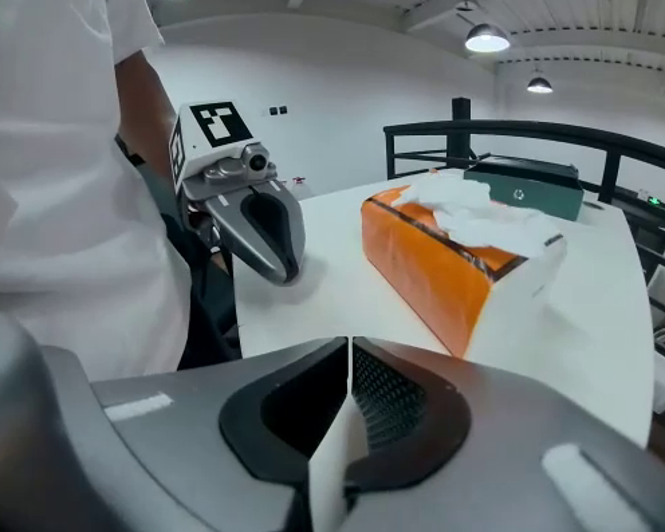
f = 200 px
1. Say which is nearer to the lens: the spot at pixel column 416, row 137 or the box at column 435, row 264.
The box at column 435, row 264, I think.
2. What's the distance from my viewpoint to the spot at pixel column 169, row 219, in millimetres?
About 792 mm.
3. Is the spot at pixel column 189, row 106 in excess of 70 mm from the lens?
yes
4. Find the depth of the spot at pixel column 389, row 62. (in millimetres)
I'd say 2027 mm.
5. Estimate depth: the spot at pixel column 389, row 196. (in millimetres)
180 mm from the camera.
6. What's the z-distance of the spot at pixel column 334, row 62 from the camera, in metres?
About 1.885 m.
